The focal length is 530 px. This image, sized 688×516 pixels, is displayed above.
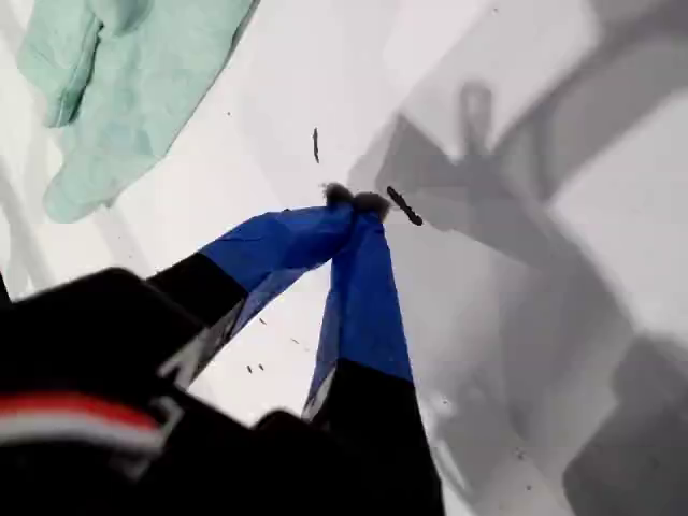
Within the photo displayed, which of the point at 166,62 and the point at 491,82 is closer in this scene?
the point at 491,82

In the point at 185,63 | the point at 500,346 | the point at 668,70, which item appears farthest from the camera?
the point at 185,63

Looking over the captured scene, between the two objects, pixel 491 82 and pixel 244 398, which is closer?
pixel 491 82

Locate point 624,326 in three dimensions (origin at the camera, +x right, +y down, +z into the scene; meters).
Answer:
(0.075, 0.018, 0.140)

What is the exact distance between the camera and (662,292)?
0.13 metres

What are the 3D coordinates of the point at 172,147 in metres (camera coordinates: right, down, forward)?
(-0.084, -0.055, 0.264)

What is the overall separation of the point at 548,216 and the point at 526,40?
4.7 cm

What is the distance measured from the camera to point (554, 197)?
14.4cm

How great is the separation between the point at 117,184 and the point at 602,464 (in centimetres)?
27.8

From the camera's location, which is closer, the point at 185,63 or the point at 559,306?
the point at 559,306

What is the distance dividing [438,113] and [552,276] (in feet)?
0.19

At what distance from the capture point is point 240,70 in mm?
217

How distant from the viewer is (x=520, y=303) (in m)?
0.16

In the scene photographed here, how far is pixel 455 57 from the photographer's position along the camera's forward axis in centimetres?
15.4

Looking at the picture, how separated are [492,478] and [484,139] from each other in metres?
0.11

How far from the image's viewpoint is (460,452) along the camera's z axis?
0.19 m

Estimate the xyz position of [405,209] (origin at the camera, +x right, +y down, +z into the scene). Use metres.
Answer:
(0.022, -0.017, 0.177)

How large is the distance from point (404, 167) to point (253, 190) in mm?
81

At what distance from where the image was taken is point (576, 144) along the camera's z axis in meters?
0.14

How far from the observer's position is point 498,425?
17.4cm

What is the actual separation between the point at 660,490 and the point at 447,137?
4.53 inches

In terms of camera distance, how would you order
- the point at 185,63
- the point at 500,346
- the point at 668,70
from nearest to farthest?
the point at 668,70 → the point at 500,346 → the point at 185,63

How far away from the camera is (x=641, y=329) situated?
0.451 feet
